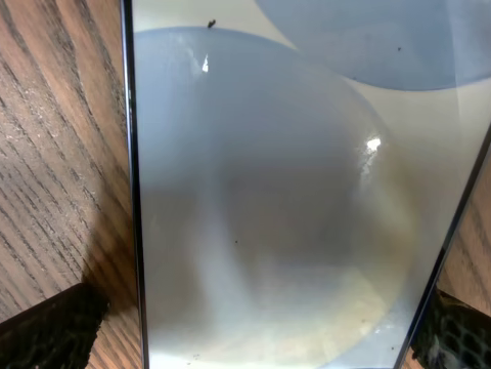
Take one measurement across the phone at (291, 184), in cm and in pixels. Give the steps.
Real size ≈ 8.6 cm
Edges: (131, 184), (474, 184)
Size in pixels = 474 - 131 = 343 px
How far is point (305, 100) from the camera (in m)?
0.073
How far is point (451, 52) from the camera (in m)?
0.071
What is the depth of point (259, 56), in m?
0.071
